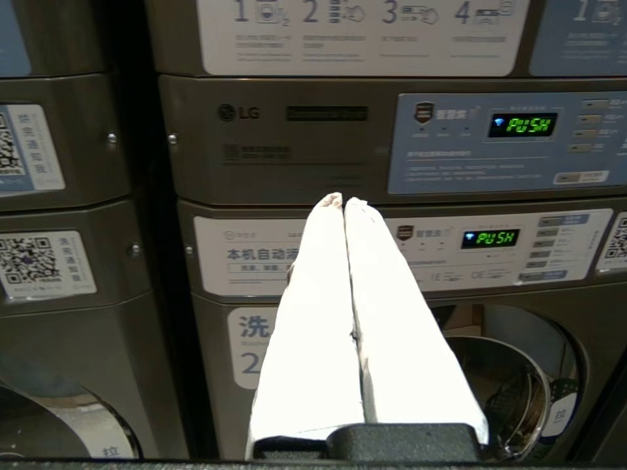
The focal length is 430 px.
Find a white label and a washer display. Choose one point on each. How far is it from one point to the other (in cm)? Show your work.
White label: at (432, 38), depth ≈ 37.9 cm
Washer display: at (470, 141), depth ≈ 43.1 cm
Offset in the image plane ≈ 9.6 cm
Depth offset = 43.1 − 37.9 = 5.2 cm
Distance = √(offset in the image plane² + depth offset²) = √(9.6² + 5.2²) = 10.9 cm
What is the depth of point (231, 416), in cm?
63.9
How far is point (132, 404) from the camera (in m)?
0.622
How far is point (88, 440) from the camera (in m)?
0.643
